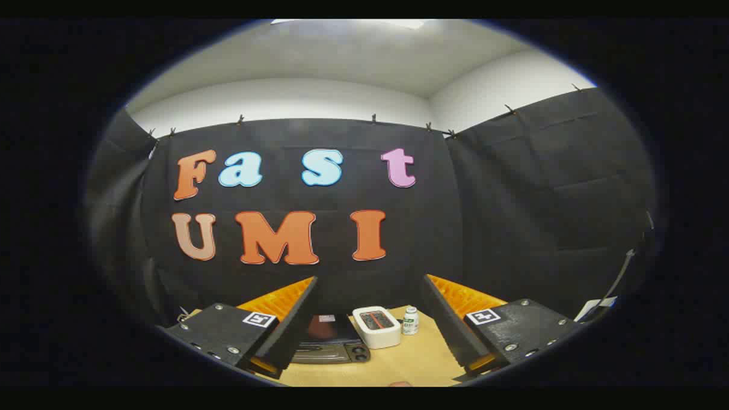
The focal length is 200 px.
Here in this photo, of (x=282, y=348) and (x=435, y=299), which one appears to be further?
(x=435, y=299)

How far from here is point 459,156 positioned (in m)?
1.198

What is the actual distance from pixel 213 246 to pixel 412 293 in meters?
1.069

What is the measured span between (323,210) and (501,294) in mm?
1131

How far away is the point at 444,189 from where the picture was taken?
1.151m

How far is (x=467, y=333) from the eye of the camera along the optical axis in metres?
0.062

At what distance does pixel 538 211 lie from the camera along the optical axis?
0.721 metres

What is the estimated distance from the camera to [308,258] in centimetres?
84.5

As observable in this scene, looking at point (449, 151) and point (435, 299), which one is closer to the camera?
point (435, 299)

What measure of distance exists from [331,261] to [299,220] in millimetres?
262

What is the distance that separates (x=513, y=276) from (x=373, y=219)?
87.6 cm

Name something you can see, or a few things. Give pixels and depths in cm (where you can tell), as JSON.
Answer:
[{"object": "toaster oven", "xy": [332, 340], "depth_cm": 48.7}, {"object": "small white bottle", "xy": [410, 321]}, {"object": "wooden table", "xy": [414, 362]}, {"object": "white toaster", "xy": [376, 326]}]

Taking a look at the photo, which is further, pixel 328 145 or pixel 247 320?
pixel 328 145

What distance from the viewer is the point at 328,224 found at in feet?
2.972

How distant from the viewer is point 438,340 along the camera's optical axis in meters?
0.539

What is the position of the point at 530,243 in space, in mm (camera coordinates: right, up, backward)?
(863, -224, -738)

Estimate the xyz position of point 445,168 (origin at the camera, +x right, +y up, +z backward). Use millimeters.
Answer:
(524, 280, -1189)

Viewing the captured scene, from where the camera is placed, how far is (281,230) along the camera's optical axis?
837 millimetres
